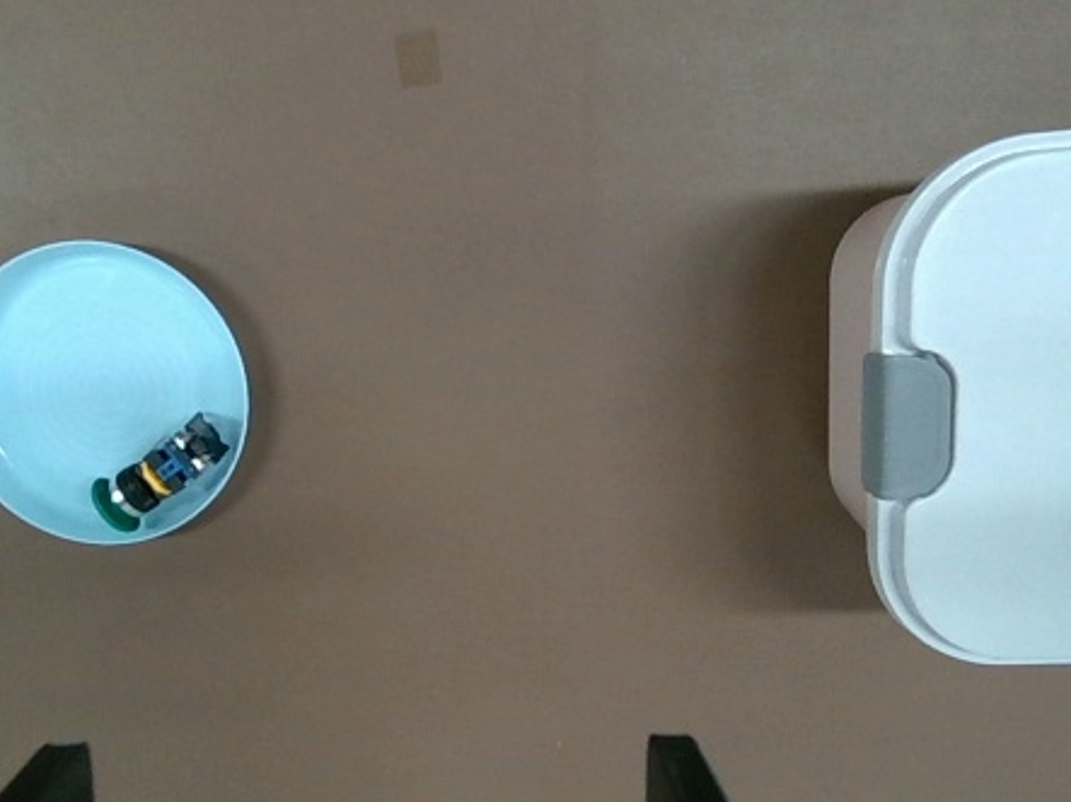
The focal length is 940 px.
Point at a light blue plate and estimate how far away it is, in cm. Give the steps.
Location: (85, 351)
Edge pixels: (96, 242), (96, 542)
Size in pixels = 542 - 242 = 300 px
True size: about 18.2 cm
Depth = focal length * true size / size in pixels = 940 * 18.2 / 300 = 57.0 cm
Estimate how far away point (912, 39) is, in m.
0.51
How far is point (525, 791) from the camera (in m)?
0.61
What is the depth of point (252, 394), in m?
0.57
